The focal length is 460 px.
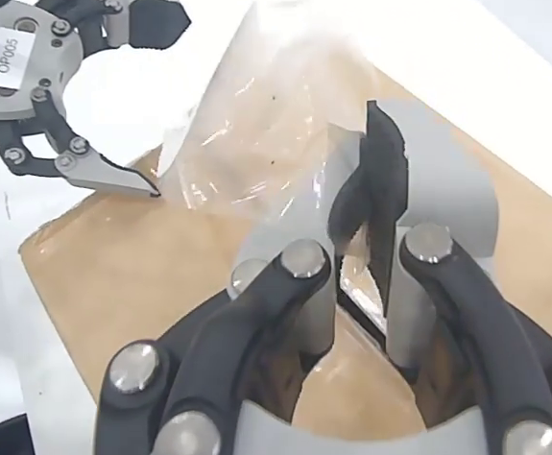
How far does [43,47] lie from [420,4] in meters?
0.42

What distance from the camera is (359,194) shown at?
0.11 metres

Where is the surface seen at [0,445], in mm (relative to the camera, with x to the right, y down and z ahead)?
(-387, 306, 784)

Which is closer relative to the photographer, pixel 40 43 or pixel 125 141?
pixel 40 43

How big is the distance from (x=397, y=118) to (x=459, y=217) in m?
0.03

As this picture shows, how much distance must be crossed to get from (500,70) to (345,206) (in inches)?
17.58

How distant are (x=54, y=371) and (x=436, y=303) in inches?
17.58

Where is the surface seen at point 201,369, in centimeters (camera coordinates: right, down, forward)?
(-1.1, 2.0, 7.5)

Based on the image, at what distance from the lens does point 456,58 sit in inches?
18.62

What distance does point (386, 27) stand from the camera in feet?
1.68

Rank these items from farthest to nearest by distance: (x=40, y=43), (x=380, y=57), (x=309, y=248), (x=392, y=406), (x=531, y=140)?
1. (x=380, y=57)
2. (x=531, y=140)
3. (x=40, y=43)
4. (x=392, y=406)
5. (x=309, y=248)

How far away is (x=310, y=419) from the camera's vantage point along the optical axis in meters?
0.23

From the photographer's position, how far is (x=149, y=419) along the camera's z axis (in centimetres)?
7.5

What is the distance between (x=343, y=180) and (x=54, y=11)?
26.6 centimetres

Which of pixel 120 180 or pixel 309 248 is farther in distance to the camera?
pixel 120 180

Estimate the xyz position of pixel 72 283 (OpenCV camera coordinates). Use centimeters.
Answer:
(-11.0, 2.9, 28.9)

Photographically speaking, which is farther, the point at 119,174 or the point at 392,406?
the point at 119,174

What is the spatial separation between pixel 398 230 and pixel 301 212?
0.02m

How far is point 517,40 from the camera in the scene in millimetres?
458

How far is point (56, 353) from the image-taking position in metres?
0.46

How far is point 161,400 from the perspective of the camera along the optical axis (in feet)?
0.26

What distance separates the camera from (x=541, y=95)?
42.8 cm

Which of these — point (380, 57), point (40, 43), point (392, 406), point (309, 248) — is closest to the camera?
point (309, 248)
